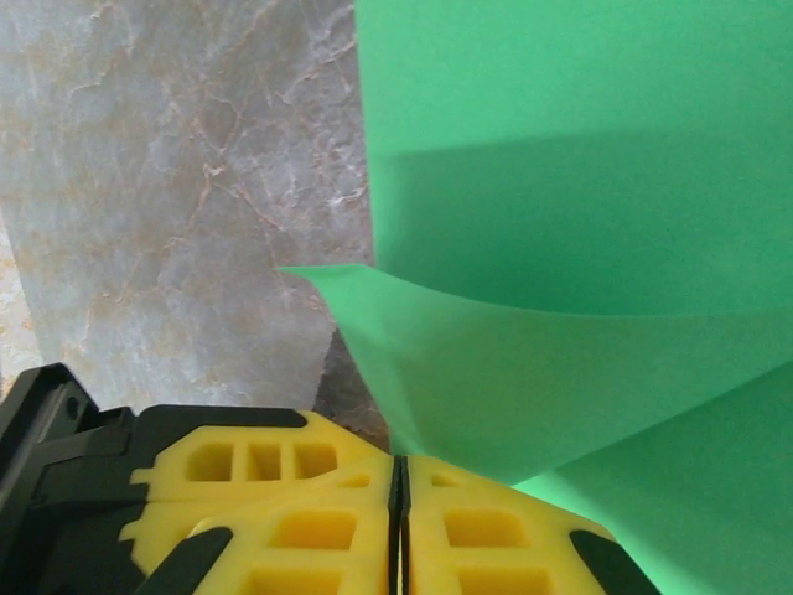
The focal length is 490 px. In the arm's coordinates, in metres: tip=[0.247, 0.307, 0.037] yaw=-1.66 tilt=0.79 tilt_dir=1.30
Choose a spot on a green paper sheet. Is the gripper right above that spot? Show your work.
Green paper sheet: at (568, 322)
Going straight down, the gripper lands at: (469, 431)
Offset right in the picture ≈ 0.021 m
Offset up in the picture ≈ 0.033 m
Picture right, in the arm's axes = (cos(yaw), sin(yaw)) = (cos(-1.66), sin(-1.66)) = (-0.089, -0.996)
Picture up, in the arm's axes = (-sin(yaw), cos(yaw)) = (0.996, -0.089)
Move = offset right × picture right + offset up × picture up = 0.021 × (-0.089, -0.996) + 0.033 × (0.996, -0.089) = (0.031, -0.024) m
Target = tip + move = (0.247, 0.307) + (0.031, -0.024) = (0.278, 0.283) m
Length of the move = √(0.031² + (-0.024)²) = 0.039 m
Lined up (within 0.02 m)? 0.039 ≥ 0.02, so no
